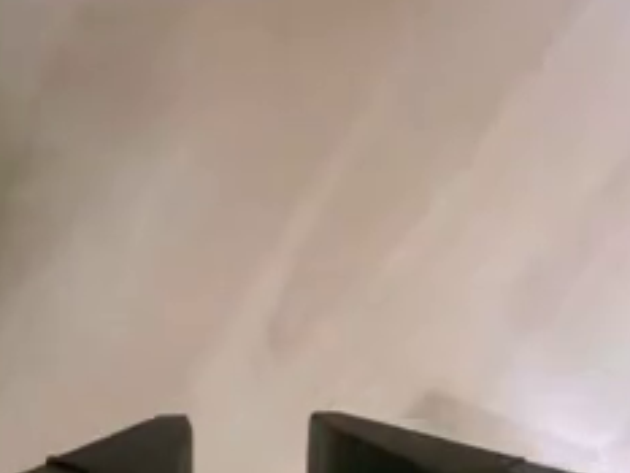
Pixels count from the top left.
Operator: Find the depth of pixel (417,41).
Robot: The camera is 14.0 centimeters from pixel (417,41).
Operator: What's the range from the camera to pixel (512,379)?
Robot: Close to 18.6 centimeters.
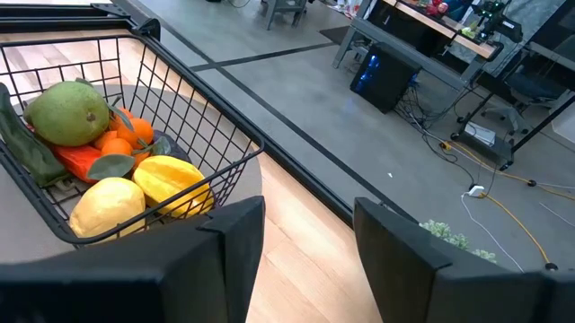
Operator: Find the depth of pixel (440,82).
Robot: The camera is 293.9 centimeters from pixel (440,82).
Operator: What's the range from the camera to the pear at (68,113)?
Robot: Close to 33.3 centimeters.
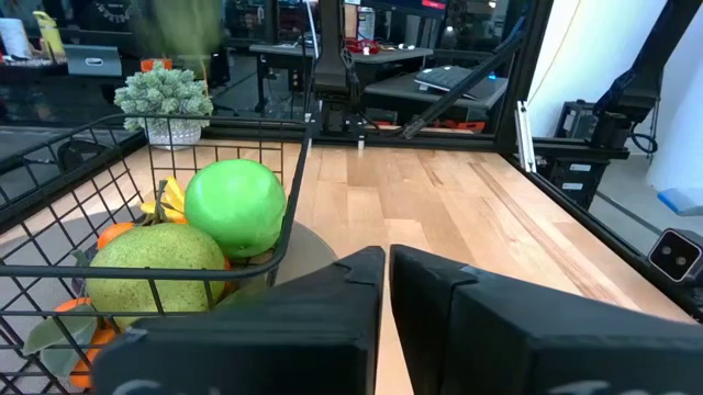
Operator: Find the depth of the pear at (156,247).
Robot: The camera is 22.7 centimeters from the pear at (156,247).
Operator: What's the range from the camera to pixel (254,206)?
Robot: Close to 28.1 centimeters.
